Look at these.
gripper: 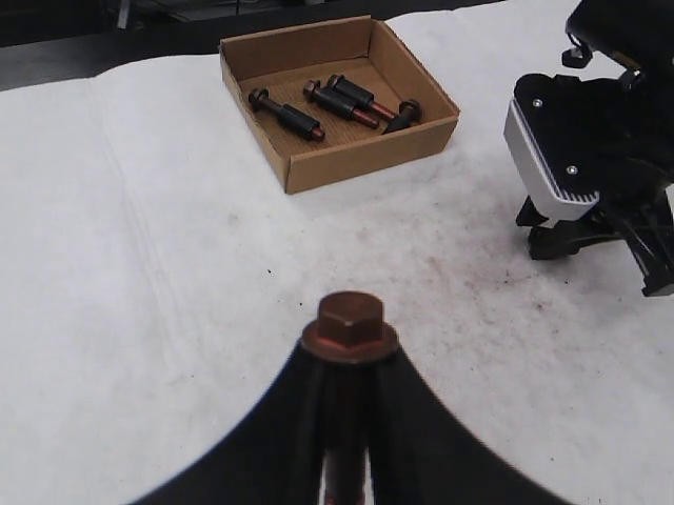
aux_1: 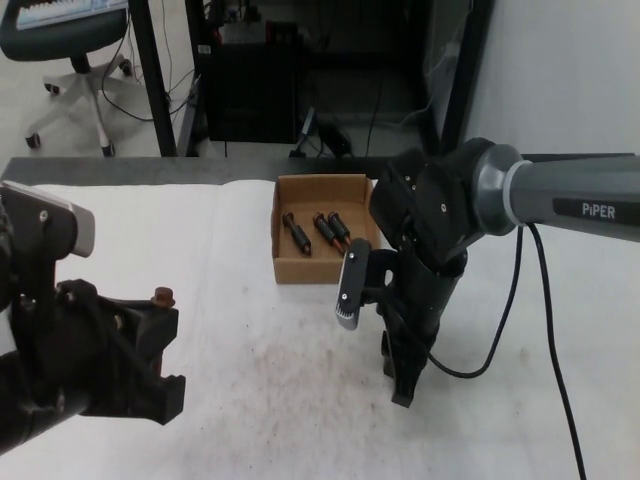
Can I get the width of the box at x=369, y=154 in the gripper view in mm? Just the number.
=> 166
